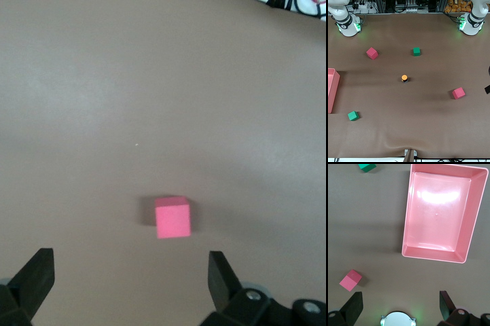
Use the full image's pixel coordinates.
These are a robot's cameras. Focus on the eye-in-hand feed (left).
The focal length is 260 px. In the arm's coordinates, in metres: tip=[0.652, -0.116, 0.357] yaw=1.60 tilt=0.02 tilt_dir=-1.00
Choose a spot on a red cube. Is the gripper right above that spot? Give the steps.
Red cube: at (172, 219)
Going straight down, the gripper lands at: (145, 179)
Gap right in the image ≈ 0.047 m
Gap up in the image ≈ -0.065 m
Image right, in the arm's axes = (cos(yaw), sin(yaw)) = (cos(1.60), sin(1.60)) = (-0.029, 1.000)
Image up, in the arm's axes = (-sin(yaw), cos(yaw)) = (-1.000, -0.029)
Move = gap right · image right + gap up · image up = 0.047 · (-0.029, 1.000) + (-0.065) · (-1.000, -0.029) = (0.064, 0.049) m
New position = tip + move = (0.652, -0.116) + (0.064, 0.049) = (0.716, -0.067) m
Length of the move = √(0.064² + 0.049²) = 0.081 m
Lined up (within 0.02 m)? 0.081 ≥ 0.02, so no
